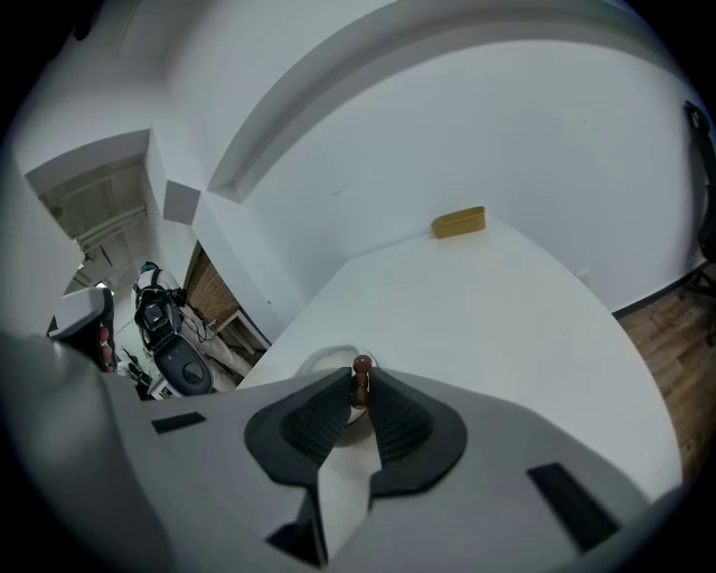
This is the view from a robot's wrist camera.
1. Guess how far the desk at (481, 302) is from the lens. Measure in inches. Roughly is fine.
About 9 inches from the camera.
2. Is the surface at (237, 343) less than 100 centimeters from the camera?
No
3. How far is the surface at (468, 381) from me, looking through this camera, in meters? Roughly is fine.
It's about 0.14 meters away.
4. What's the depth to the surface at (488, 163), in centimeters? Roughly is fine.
Roughly 41 centimeters from the viewpoint.
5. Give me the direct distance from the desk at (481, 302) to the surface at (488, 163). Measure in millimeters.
Best guess: 534 millimeters.
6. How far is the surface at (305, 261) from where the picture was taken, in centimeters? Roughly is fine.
Its depth is about 92 centimeters.
